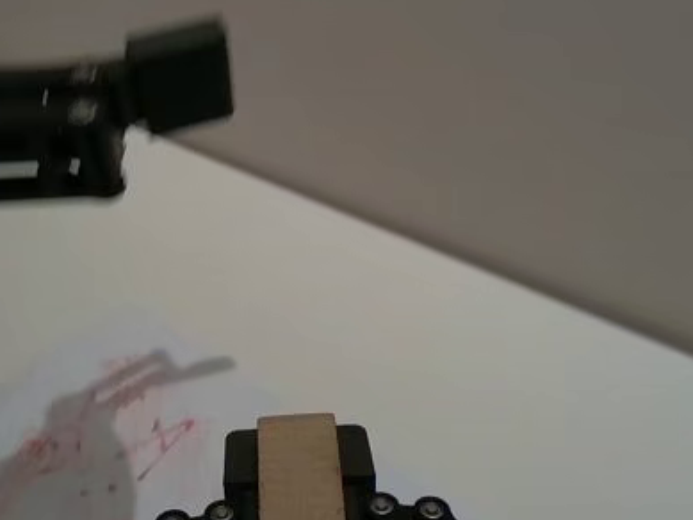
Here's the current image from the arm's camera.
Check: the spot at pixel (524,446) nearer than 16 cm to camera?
No
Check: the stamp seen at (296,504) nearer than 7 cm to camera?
No
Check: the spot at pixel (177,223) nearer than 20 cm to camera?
No
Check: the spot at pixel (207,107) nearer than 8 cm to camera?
No
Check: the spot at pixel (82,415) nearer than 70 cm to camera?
Yes
